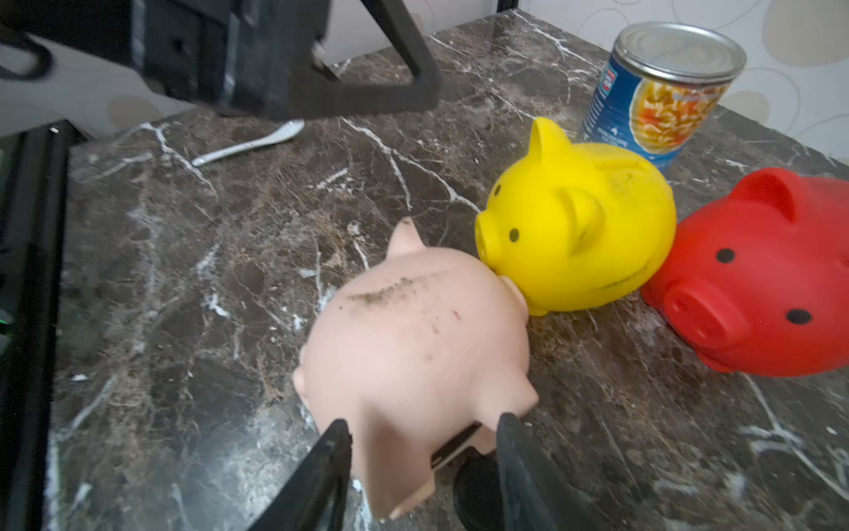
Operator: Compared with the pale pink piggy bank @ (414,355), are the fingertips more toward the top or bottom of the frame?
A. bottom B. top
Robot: A.
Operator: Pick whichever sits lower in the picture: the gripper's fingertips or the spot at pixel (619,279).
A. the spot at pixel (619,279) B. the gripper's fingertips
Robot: B.
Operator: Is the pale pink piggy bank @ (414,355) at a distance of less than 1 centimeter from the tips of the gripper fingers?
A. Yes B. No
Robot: B.
